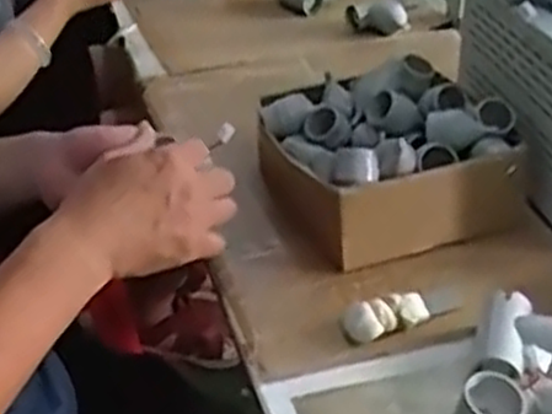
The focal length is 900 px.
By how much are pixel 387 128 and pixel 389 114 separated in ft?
0.037

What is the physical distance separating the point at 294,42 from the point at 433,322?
61.0cm

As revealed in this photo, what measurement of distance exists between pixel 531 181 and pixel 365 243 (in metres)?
0.145

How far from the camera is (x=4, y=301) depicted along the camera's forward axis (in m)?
0.579

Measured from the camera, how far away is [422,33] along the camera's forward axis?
44.57 inches

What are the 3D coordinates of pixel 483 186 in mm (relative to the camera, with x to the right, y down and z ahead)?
(167, -16, 727)

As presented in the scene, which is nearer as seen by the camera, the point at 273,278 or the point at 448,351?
the point at 448,351

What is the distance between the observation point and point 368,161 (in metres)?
0.697

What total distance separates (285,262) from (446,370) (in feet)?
0.591

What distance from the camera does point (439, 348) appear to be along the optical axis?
627 mm

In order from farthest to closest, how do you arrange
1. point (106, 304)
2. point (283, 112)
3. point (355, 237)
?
1. point (106, 304)
2. point (283, 112)
3. point (355, 237)

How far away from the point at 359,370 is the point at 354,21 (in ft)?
2.161

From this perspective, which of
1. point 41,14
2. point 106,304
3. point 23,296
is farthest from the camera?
point 106,304

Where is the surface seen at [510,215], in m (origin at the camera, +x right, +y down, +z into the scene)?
(0.192, 0.007, 0.740)

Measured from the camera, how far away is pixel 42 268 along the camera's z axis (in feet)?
1.958

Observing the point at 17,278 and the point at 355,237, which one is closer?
the point at 17,278

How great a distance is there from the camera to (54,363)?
0.807 m

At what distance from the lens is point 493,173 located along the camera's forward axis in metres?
0.722

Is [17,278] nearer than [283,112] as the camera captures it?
Yes

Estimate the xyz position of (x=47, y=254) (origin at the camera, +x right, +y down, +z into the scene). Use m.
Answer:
(-0.155, 0.033, 0.601)

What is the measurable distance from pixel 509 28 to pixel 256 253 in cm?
29.2

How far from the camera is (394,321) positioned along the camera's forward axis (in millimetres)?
646

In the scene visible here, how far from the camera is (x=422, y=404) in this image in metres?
0.585
